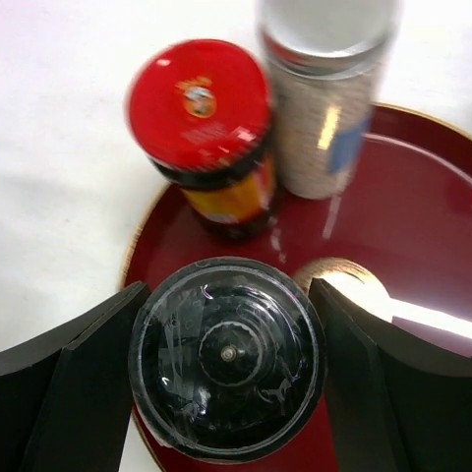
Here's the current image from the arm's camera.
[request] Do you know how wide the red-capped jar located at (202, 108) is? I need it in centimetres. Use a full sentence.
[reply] A grasp on the red-capped jar located at (202, 108) requires a jaw opening of about 5.7 cm.
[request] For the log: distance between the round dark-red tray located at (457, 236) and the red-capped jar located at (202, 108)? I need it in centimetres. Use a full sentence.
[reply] The 3D distance between the round dark-red tray located at (457, 236) and the red-capped jar located at (202, 108) comes to 20.7 cm.
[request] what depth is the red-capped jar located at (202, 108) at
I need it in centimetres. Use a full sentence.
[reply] From where the picture was taken, the red-capped jar located at (202, 108) is about 16.9 cm away.
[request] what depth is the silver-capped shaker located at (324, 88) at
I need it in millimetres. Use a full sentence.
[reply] The camera is separated from the silver-capped shaker located at (324, 88) by 169 mm.
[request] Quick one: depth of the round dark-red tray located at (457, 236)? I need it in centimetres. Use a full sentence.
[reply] The estimated depth of the round dark-red tray located at (457, 236) from the camera is 27.3 cm.
